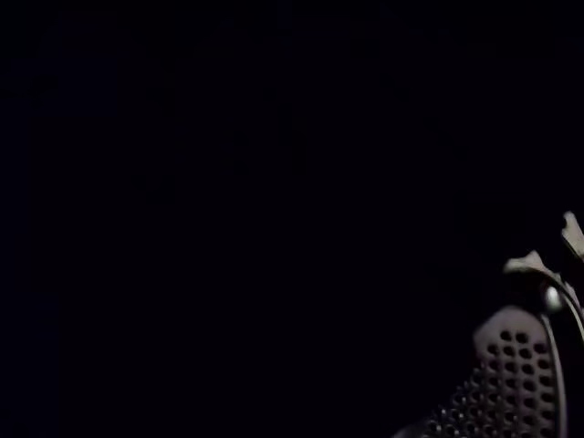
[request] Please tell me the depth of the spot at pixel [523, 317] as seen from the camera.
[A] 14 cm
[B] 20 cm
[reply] B
